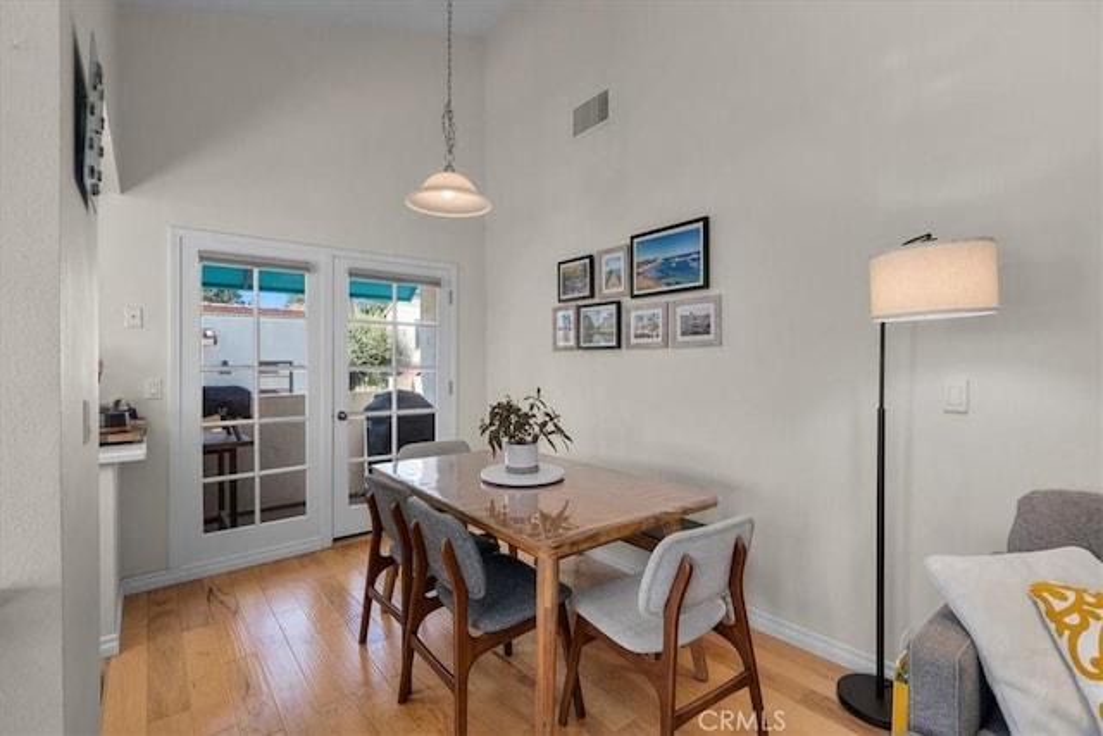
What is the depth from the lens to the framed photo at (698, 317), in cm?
282.0
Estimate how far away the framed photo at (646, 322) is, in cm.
309.6
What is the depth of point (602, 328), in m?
3.379
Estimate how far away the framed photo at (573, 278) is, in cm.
355.2
